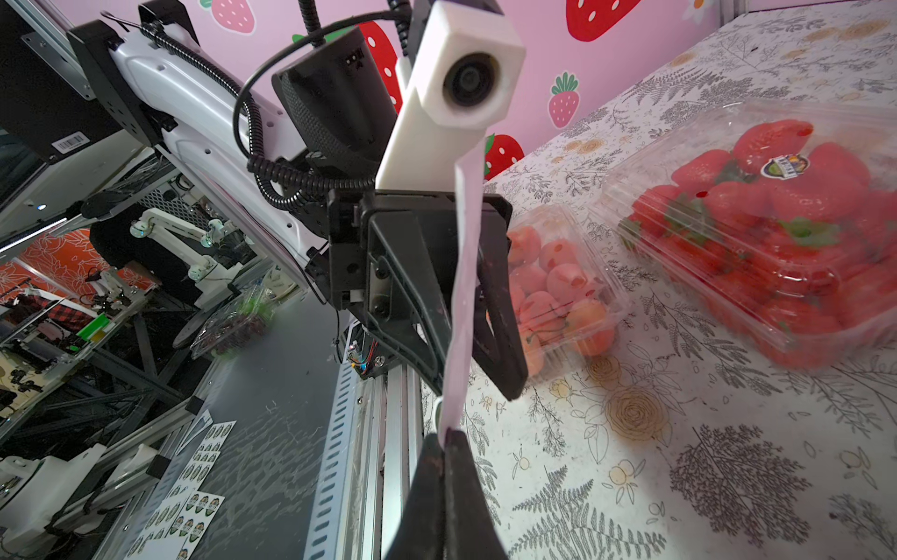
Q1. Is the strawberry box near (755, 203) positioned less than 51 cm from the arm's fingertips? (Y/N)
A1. Y.

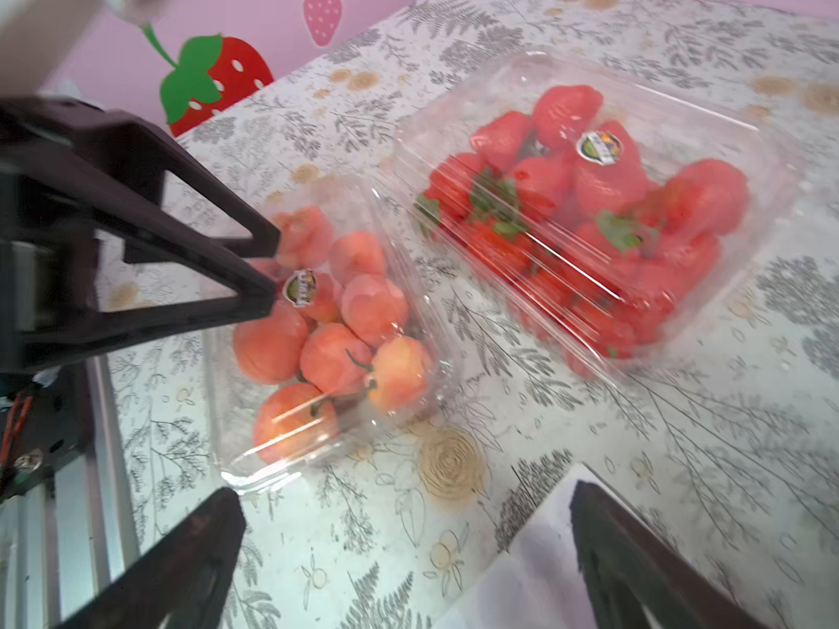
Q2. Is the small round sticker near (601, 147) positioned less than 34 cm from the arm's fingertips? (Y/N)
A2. Y.

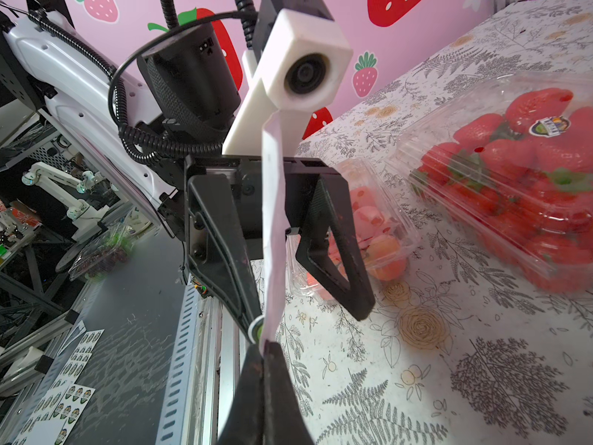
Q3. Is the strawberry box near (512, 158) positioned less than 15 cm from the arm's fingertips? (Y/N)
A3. N.

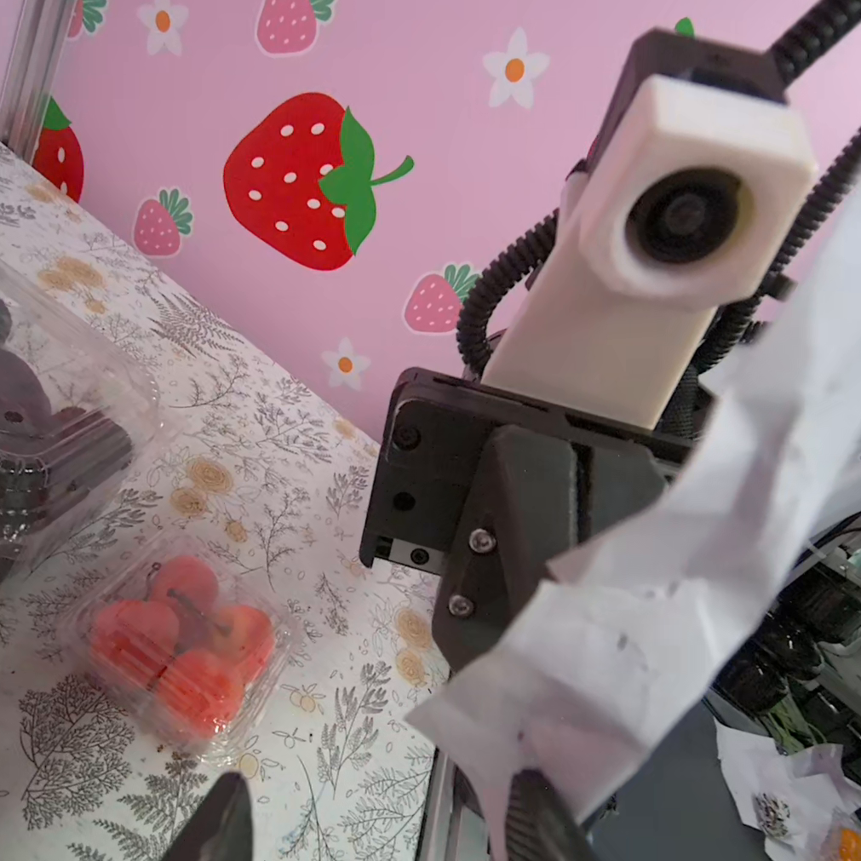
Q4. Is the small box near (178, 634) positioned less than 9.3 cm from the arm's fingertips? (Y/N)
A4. N.

